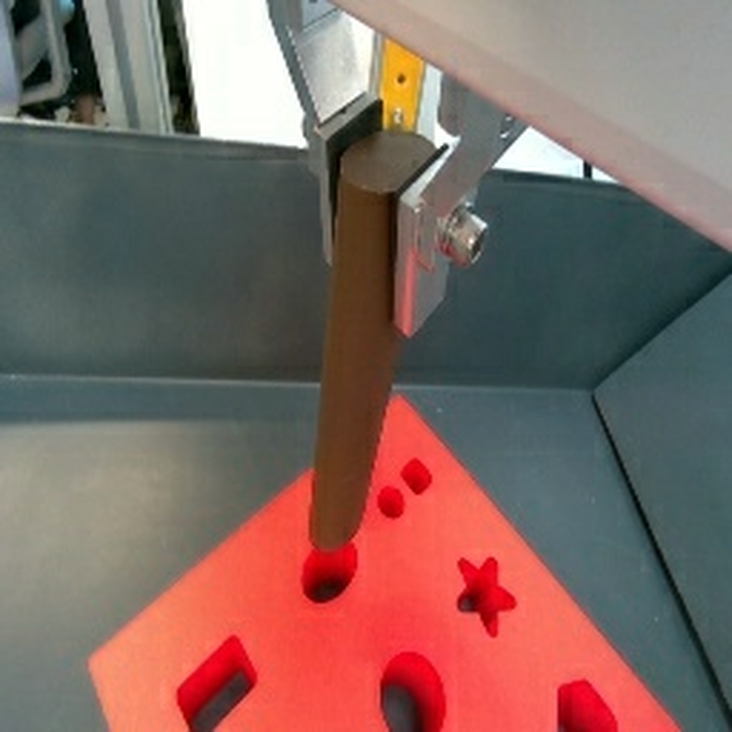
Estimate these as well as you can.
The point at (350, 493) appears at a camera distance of 19.9 centimeters.
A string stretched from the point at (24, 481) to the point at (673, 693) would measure 46.6 centimeters.
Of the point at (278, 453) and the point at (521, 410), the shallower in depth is the point at (278, 453).
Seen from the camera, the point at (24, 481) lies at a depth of 31.8 centimeters.
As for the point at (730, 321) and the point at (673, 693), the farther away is the point at (730, 321).
